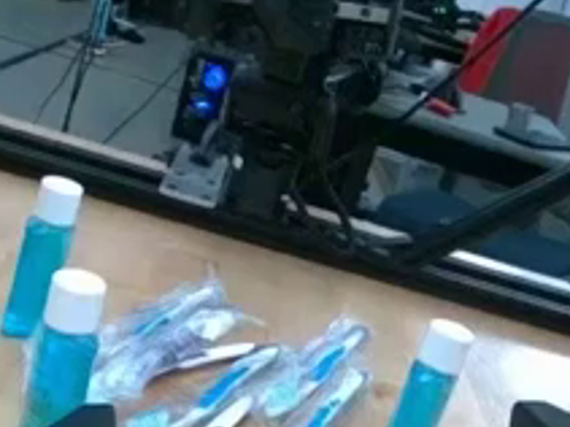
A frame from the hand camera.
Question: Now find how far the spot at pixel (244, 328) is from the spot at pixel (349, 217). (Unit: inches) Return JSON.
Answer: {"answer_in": 9.4}

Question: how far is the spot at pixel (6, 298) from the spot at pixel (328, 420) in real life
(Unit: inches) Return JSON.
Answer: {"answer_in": 8.2}

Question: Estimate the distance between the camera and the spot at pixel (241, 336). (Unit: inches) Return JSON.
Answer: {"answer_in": 22.8}

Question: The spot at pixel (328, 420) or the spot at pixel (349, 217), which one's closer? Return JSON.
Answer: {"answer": "spot at pixel (328, 420)"}

